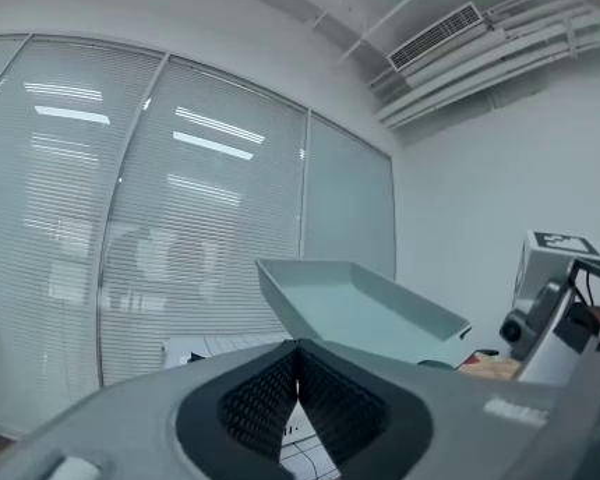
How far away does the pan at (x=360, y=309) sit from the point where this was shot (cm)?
25.5 centimeters

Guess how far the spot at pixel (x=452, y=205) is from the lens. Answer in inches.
64.0 inches

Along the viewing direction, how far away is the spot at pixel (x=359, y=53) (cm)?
190.7 centimeters

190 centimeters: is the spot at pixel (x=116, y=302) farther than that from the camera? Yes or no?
no

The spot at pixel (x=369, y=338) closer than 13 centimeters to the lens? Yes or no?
no

